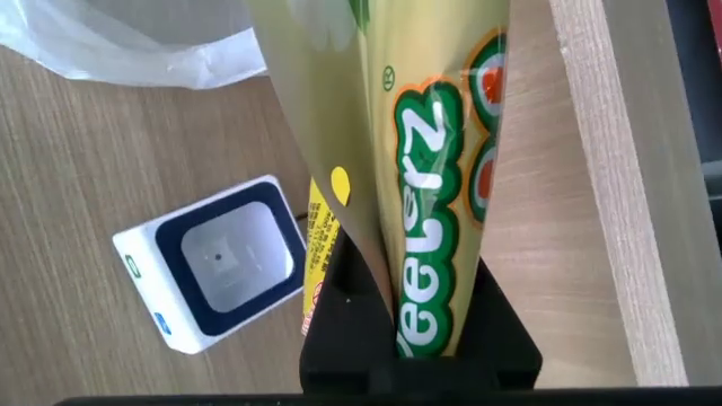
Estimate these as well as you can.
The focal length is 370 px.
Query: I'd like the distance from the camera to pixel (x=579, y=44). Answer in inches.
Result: 8.3
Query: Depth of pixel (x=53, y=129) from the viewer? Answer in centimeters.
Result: 25.5
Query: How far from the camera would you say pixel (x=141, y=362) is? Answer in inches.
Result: 10.6
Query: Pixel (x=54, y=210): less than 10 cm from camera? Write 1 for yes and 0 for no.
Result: 0
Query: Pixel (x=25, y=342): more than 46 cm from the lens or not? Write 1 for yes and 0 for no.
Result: 0
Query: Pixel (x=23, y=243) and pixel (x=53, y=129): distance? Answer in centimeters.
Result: 8.0
